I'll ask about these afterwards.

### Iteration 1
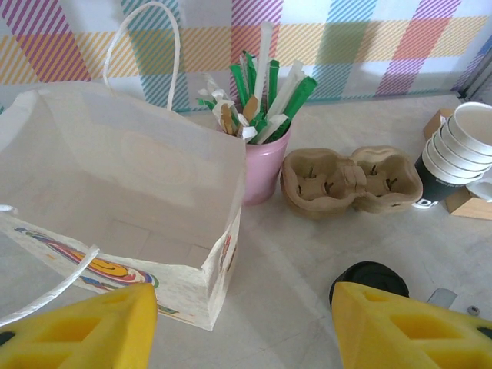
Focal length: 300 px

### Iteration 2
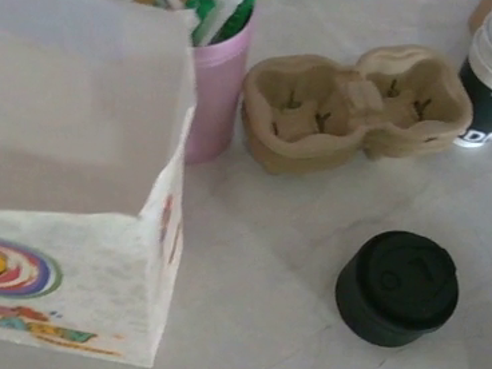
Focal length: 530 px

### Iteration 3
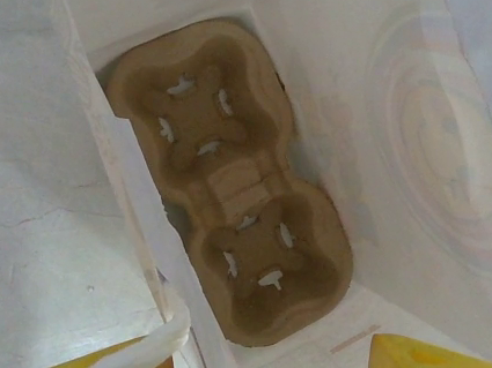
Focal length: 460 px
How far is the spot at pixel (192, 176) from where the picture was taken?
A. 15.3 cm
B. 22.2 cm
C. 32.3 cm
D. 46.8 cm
C. 32.3 cm
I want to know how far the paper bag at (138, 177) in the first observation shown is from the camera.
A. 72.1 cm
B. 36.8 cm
B. 36.8 cm
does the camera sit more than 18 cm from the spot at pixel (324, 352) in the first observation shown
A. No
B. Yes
B. Yes
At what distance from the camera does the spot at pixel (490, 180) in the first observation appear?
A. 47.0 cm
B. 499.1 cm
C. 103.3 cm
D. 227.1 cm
A. 47.0 cm
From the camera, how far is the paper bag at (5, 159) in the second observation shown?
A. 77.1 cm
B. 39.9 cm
B. 39.9 cm
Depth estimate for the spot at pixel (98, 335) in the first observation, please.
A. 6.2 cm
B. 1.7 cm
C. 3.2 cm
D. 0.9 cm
A. 6.2 cm
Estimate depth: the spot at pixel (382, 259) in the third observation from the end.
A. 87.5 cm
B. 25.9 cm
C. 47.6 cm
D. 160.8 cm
C. 47.6 cm
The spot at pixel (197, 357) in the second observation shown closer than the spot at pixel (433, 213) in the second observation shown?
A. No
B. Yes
B. Yes
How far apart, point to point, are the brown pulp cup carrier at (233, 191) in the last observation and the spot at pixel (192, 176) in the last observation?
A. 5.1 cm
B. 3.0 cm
B. 3.0 cm
